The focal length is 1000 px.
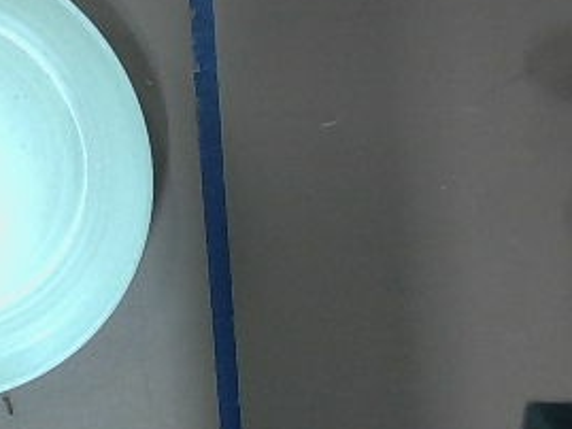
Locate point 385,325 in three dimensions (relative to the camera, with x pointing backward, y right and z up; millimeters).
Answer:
(-457, 44, -50)

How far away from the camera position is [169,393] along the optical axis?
17.88 inches

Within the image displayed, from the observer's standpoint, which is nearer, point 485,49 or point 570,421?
point 570,421

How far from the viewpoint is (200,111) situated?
1.378ft

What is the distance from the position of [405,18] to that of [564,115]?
0.081m

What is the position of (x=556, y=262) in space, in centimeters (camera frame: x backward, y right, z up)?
(-45.9, 11.7, -2.1)

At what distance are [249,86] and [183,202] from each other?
0.190 ft

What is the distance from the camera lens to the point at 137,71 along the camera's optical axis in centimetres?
41.2

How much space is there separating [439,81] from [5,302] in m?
0.209

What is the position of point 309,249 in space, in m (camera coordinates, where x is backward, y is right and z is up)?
(-0.443, 0.010, -0.015)

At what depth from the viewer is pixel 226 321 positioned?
44.8 cm

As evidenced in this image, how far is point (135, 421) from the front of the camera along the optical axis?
17.96 inches

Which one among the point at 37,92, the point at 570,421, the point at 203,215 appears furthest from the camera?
the point at 203,215

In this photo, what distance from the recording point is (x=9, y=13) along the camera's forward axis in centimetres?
38.8

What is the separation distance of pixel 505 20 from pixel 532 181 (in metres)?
0.071

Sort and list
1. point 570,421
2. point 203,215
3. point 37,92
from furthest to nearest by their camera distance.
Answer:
1. point 203,215
2. point 37,92
3. point 570,421

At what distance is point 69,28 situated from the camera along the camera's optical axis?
38.7 centimetres

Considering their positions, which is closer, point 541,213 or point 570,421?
point 570,421

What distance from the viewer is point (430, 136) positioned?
0.436 m

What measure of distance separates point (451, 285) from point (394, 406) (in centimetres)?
6.3

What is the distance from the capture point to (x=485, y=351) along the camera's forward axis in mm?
467

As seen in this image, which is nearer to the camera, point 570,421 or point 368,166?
point 570,421

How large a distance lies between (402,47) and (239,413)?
0.180 meters
